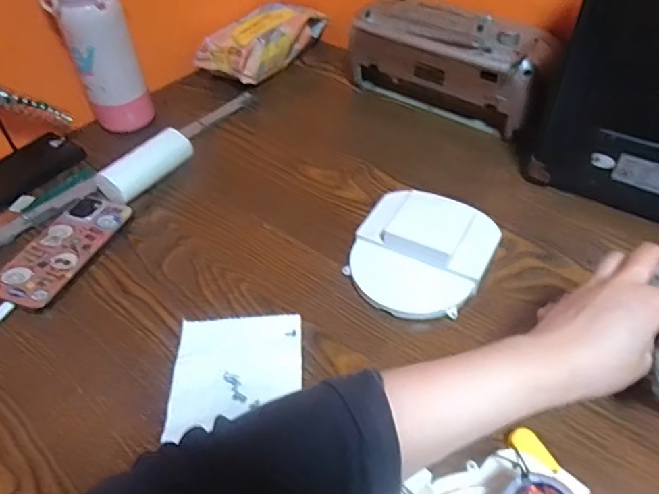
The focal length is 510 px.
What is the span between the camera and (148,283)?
0.485 meters

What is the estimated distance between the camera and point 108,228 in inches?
20.91

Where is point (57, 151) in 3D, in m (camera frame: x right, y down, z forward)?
(-0.322, -0.113, 0.614)

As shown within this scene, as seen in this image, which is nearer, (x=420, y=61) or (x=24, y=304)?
(x=24, y=304)

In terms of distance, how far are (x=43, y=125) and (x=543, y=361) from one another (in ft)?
1.941

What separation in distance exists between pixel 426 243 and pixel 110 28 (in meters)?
0.406

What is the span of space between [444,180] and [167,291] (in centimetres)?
33.0

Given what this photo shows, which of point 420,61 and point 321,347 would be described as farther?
point 420,61

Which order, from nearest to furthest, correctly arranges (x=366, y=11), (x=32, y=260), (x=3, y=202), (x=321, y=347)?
(x=321, y=347) < (x=32, y=260) < (x=3, y=202) < (x=366, y=11)

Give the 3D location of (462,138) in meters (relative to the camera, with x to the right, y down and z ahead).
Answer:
(0.166, -0.135, 0.633)

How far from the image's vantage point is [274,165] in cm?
59.7

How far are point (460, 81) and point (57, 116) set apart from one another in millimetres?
466

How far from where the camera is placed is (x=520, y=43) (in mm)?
562

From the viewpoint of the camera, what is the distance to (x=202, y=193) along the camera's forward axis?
0.579 meters

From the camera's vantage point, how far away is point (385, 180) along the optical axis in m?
0.595

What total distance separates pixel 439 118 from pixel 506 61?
0.119 m

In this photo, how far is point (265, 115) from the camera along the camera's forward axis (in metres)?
0.668

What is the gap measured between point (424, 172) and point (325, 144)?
12.7 centimetres

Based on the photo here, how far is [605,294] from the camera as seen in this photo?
319mm

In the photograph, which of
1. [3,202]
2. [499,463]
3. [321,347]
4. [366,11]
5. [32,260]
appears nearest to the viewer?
[499,463]

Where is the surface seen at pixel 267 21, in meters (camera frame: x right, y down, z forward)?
(-0.087, -0.318, 0.721)

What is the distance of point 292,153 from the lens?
0.616m

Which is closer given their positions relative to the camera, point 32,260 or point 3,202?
point 32,260
